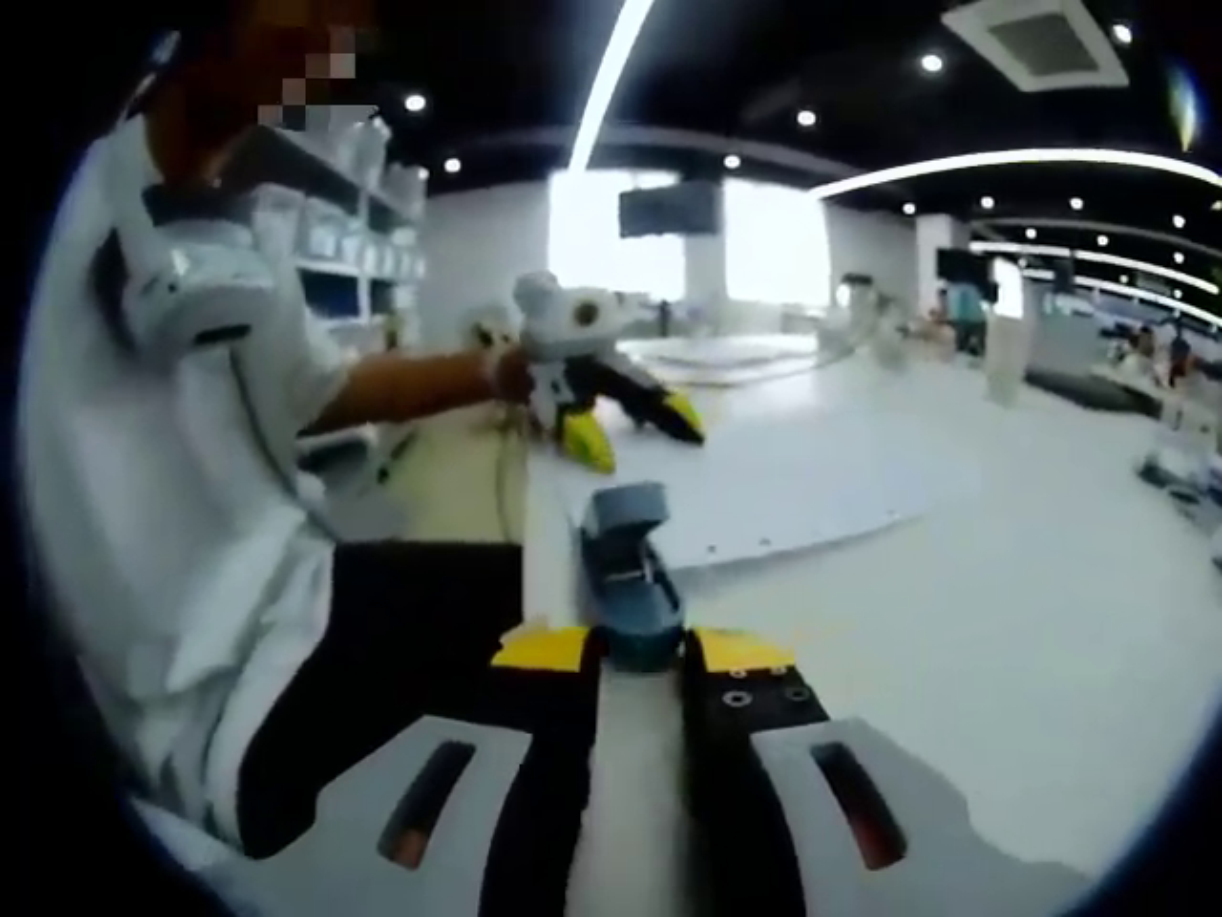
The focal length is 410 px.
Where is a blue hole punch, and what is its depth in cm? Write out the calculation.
Location: (631, 587)
Opposite edges: (587, 586), (666, 574)
Apparent span = sqrt((666 - 587)^2 + (586 - 574)^2) = 80 px
True span: about 2.6 cm
Distance from the camera = focal length * true span / apparent span = 410 * 2.6 / 80 = 13.3 cm
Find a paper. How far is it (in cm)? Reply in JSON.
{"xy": [812, 478], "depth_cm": 24.2}
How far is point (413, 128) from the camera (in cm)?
247.4
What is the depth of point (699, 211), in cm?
209.8
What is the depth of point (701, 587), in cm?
15.5
